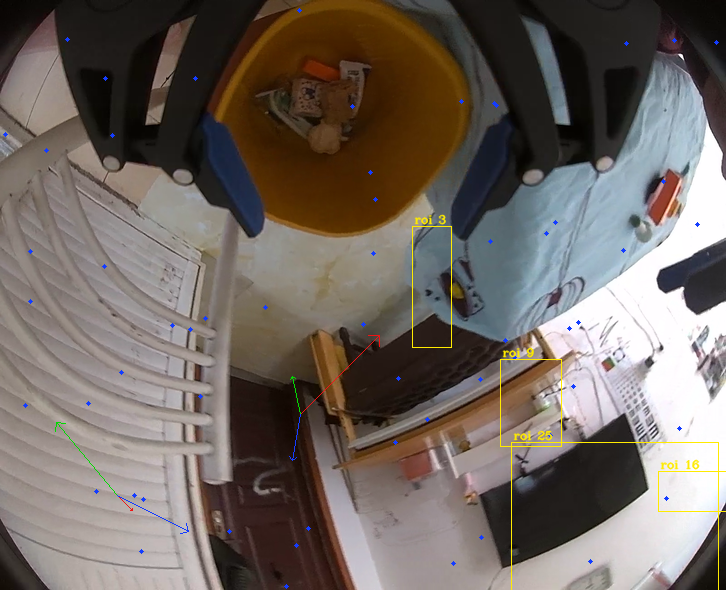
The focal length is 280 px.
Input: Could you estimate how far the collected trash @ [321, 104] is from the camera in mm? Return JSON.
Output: {"estimate_mm": 323}
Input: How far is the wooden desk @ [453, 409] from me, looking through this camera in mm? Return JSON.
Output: {"estimate_mm": 1009}
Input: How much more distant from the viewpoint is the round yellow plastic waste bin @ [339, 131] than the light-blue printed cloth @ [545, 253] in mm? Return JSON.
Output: {"estimate_mm": 138}
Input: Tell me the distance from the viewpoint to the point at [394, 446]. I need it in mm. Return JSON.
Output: {"estimate_mm": 1066}
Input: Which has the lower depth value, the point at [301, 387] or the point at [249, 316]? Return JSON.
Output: {"estimate": "point at [249, 316]"}
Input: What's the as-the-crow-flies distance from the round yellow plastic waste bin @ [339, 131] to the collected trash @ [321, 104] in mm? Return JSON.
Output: {"estimate_mm": 53}
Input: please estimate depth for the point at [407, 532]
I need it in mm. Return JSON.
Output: {"estimate_mm": 1341}
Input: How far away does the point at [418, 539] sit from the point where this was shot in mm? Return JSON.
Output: {"estimate_mm": 1275}
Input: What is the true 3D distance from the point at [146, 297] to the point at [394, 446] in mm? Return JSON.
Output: {"estimate_mm": 1104}
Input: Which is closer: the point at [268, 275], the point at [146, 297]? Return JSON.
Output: {"estimate": "point at [146, 297]"}
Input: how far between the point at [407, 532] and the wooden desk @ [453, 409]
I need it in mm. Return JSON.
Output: {"estimate_mm": 1111}
